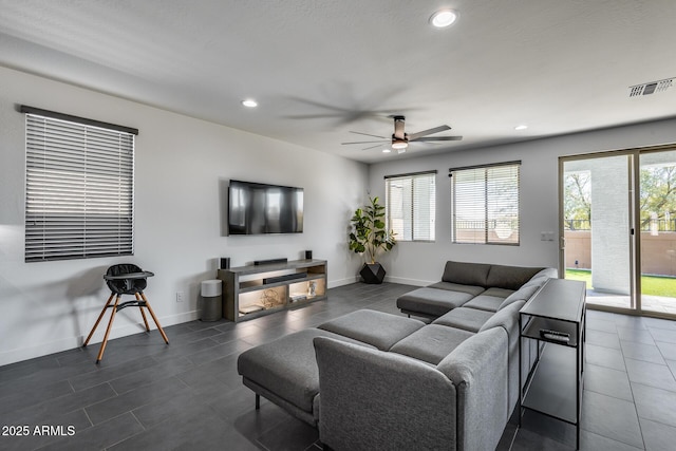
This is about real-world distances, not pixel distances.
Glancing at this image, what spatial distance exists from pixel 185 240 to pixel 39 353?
1.74 m

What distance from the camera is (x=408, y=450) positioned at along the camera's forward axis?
1231 mm

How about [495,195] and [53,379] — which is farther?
[495,195]

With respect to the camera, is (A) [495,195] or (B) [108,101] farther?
(A) [495,195]

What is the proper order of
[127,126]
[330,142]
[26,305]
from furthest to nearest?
[330,142], [127,126], [26,305]

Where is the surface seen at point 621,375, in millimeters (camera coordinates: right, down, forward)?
(2462, 1302, 2586)

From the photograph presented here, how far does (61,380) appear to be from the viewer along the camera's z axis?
8.14 ft

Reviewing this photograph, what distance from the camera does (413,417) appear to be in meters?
1.21

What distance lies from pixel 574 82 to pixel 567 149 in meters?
2.20

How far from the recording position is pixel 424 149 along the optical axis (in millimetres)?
5723

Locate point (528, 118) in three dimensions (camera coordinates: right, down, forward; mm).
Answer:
(2585, -1447, 4039)

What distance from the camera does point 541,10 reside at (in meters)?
1.96

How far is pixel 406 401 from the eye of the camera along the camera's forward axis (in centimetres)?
123

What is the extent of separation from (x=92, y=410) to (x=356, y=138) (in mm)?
4485

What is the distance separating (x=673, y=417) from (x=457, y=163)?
458 cm

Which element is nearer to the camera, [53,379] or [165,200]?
[53,379]

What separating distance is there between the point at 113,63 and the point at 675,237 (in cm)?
697

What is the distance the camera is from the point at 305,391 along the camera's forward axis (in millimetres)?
1641

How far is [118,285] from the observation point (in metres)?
3.09

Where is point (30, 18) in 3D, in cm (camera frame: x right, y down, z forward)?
(-213, -143, 206)

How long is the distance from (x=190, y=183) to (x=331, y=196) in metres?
2.80

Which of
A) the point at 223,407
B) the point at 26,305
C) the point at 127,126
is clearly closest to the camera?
the point at 223,407

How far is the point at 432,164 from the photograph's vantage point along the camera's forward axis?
616cm
